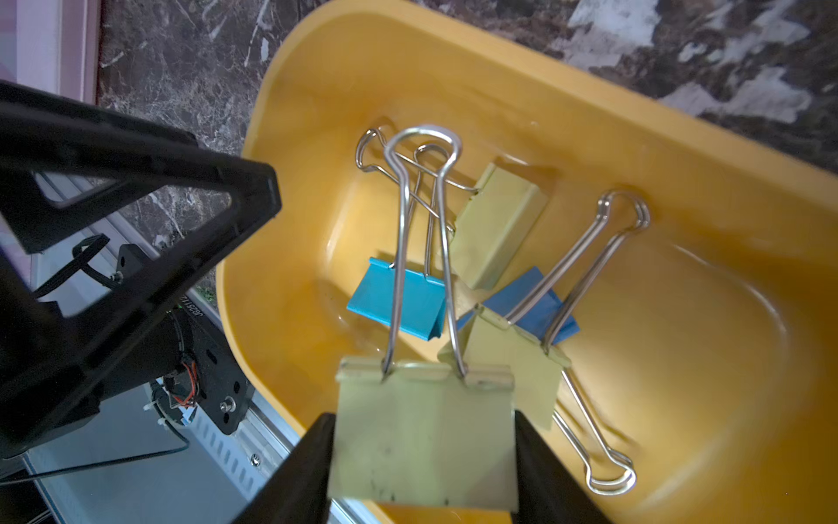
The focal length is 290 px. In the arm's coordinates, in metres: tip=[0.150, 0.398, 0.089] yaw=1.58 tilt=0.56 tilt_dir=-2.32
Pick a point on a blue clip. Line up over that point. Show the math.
Blue clip: pixel (371, 302)
Going straight down, the gripper lands at: (417, 430)
Offset right in the image ≈ -0.051 m
Offset up in the image ≈ 0.024 m
Image right, in the arm's axes = (cos(yaw), sin(yaw)) = (cos(1.58), sin(1.58)) = (-0.009, 1.000)
Image up, in the arm's axes = (-sin(yaw), cos(yaw)) = (-1.000, -0.009)
Move = offset right · image right + offset up · image up = -0.051 · (-0.009, 1.000) + 0.024 · (-1.000, -0.009) = (-0.024, -0.051) m
New position = tip + move = (0.150, 0.398) + (-0.024, -0.051) = (0.126, 0.347) m
Distance to move = √((-0.024)² + (-0.051)²) = 0.056 m
Lined up already (within 0.02 m)? 0.056 ≥ 0.02, so no
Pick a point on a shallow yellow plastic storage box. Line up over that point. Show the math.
Shallow yellow plastic storage box: pixel (702, 352)
Going straight down, the gripper lands at: (417, 430)
Offset right in the image ≈ 0.097 m
Offset up in the image ≈ 0.014 m
Image right, in the arm's axes = (cos(yaw), sin(yaw)) = (cos(1.58), sin(1.58)) = (-0.009, 1.000)
Image up, in the arm's axes = (-sin(yaw), cos(yaw)) = (-1.000, -0.009)
Move = offset right · image right + offset up · image up = 0.097 · (-0.009, 1.000) + 0.014 · (-1.000, -0.009) = (-0.015, 0.097) m
New position = tip + move = (0.150, 0.398) + (-0.015, 0.097) = (0.135, 0.495) m
Distance to move = √((-0.015)² + 0.097²) = 0.098 m
Lined up already (within 0.02 m)? 0.098 ≥ 0.02, so no
